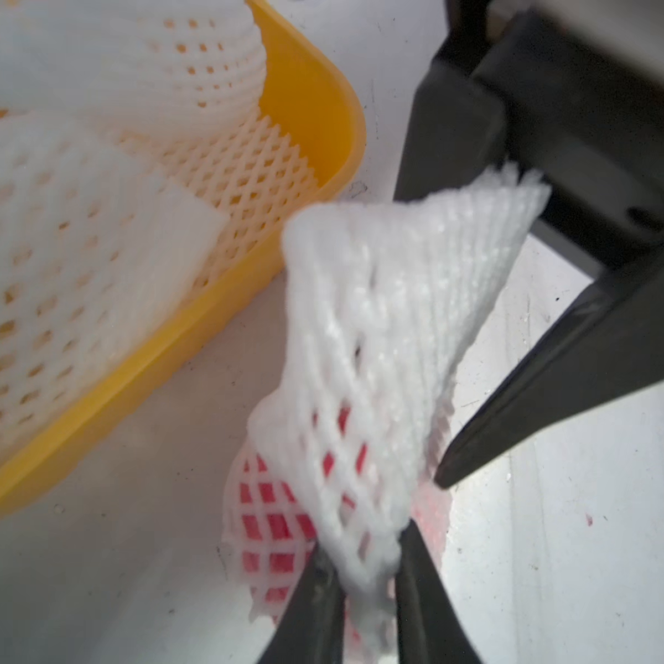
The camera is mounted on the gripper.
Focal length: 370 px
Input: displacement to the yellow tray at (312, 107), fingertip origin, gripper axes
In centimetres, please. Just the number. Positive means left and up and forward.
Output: (3.2, 9.6, 15.6)
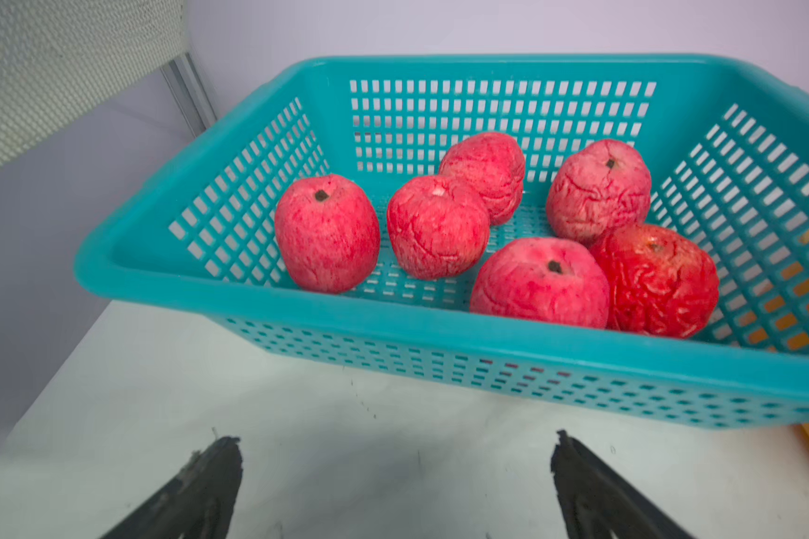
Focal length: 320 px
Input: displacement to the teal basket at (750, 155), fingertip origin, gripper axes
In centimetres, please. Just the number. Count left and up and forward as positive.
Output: (-21.3, 6.3, 14.0)
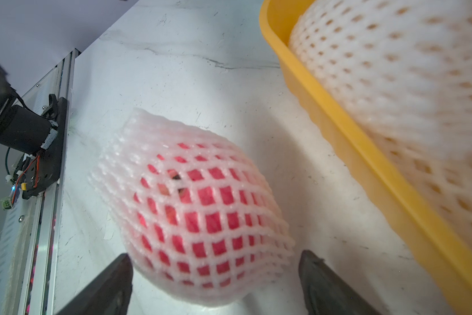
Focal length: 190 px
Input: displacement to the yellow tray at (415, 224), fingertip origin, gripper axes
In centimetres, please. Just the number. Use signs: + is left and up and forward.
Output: (-6.5, 4.1, -1.6)
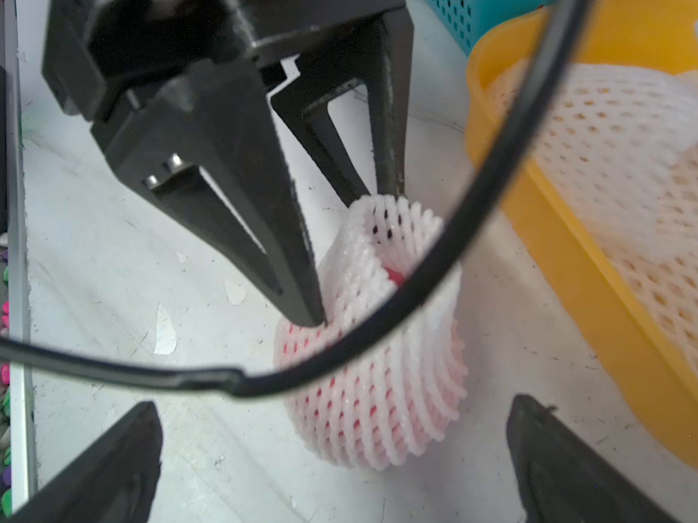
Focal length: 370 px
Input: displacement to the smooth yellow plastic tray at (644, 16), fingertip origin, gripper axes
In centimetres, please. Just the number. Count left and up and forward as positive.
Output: (-20.0, 8.5, 20.1)
